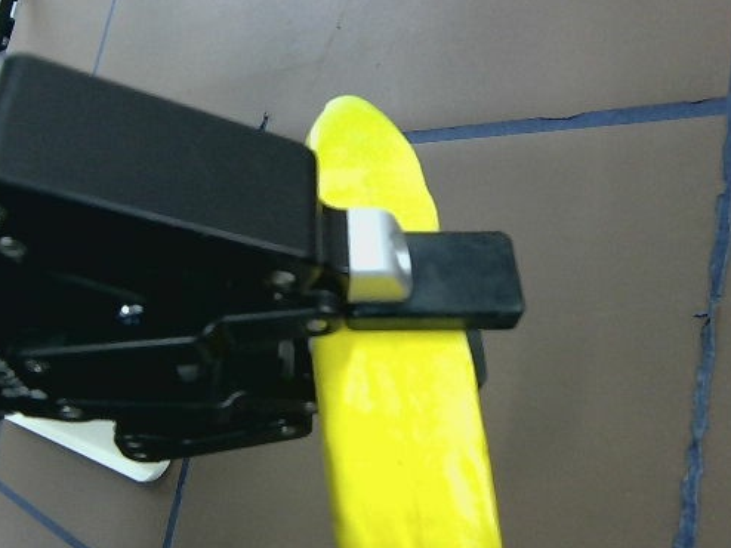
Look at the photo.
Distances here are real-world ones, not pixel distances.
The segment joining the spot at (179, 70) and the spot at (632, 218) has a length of 55.0 cm.
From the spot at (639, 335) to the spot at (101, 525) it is 52.6 cm.
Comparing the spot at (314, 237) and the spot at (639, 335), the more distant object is the spot at (639, 335).
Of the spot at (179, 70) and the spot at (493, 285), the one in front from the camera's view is the spot at (493, 285).
